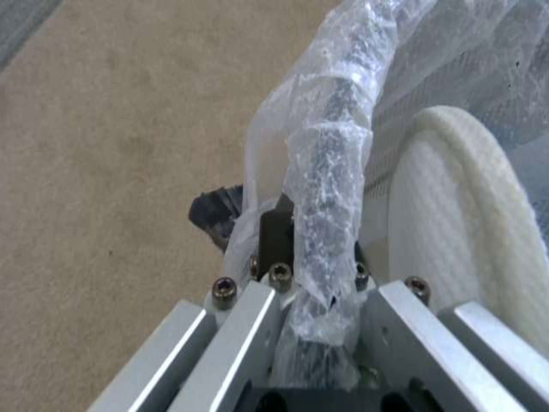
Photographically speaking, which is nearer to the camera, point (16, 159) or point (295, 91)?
point (295, 91)

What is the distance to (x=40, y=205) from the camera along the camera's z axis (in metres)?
0.44

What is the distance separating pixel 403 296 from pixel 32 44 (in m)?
0.77

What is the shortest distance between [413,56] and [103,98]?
23.00 inches

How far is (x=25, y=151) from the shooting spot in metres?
0.47

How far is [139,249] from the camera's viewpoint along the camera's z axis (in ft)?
1.46

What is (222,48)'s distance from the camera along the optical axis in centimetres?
67.9

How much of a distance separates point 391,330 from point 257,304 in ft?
0.13

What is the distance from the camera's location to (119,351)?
383 millimetres

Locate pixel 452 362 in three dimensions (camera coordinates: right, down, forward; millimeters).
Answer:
(41, 27, 64)

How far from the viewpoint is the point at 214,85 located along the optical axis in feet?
2.05

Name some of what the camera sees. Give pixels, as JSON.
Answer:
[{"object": "white slipper", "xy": [457, 217]}]

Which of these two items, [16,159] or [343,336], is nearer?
[343,336]

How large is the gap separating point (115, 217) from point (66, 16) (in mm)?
419

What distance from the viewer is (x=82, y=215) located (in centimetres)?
44.8

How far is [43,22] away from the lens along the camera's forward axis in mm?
596

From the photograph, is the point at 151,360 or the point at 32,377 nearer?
the point at 151,360

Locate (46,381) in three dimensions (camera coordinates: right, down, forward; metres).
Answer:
(-0.296, 0.167, 0.354)
